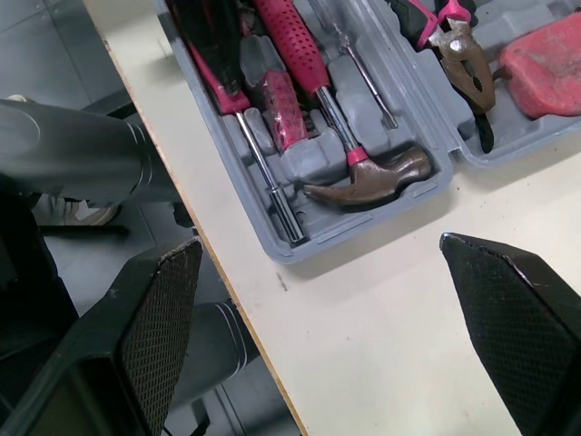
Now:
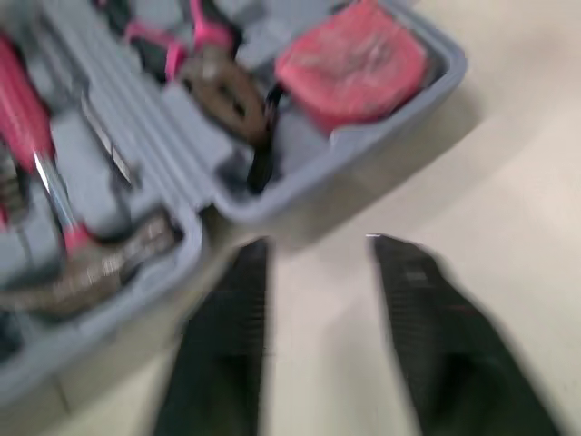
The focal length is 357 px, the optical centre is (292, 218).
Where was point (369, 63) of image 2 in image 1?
[579, 70]
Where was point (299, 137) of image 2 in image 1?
[515, 113]
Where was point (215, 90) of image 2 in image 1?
[460, 63]
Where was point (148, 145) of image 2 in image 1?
[410, 98]
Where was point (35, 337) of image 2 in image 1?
[334, 215]
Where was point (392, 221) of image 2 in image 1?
[561, 180]
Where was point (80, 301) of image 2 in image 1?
[370, 198]
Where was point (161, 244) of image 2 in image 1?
[423, 170]
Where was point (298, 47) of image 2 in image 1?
[527, 44]
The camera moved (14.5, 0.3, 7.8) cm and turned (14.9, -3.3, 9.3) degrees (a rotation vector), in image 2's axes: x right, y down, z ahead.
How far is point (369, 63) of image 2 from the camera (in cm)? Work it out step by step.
Match in image 1: (579, 70)
Lens distortion: small
Without the rotation = (579, 70) rotated by (-14.9, 3.3, -9.3) degrees = (568, 123)
Parallax in x = 568 - 369 = 199 px
Pixels from centre = 568 - 292 = 276 px
Depth = (focal length * move right - pixels from centre * move ahead) / parallax = (357 * 14.5 - 276 * 7.8) / 199 = (5176.5 - 2152.8) / 199 = 3023.7 / 199 = 15.2 cm
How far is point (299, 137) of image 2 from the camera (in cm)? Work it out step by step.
Match in image 1: (515, 113)
Lens distortion: small
Without the rotation = (515, 113) rotated by (-14.9, 3.3, -9.3) degrees = (519, 171)
Parallax in x = 519 - 299 = 220 px
Pixels from centre = 519 - 292 = 227 px
Depth = (focal length * move right - pixels from centre * move ahead) / parallax = (357 * 14.5 - 227 * 7.8) / 220 = (5176.5 - 1770.6) / 220 = 3405.9 / 220 = 15.5 cm
